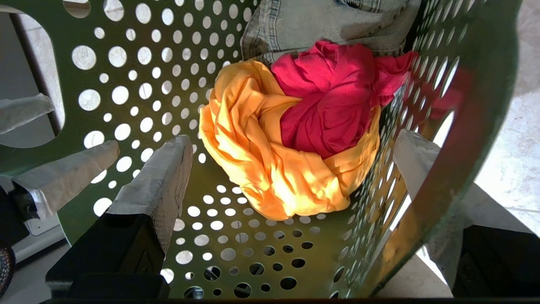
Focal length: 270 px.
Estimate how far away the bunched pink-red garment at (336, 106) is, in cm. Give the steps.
Actual span ≈ 12.5 cm
Edge pixels: (328, 157), (346, 45)
Span in pixels = √((346 - 328)² + (157 - 45)²) = 113 px
Depth = focal length × actual span / span in pixels = 270 × 12.5 / 113 = 29.9 cm
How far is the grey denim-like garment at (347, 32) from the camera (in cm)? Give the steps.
Actual span ≈ 21.9 cm
Edge pixels: (244, 32), (407, 32)
Span in pixels = 407 - 244 = 163 px
Depth = focal length × actual span / span in pixels = 270 × 21.9 / 163 = 36.3 cm
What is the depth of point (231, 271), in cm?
31.0
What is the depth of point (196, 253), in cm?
32.4
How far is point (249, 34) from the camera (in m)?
0.396
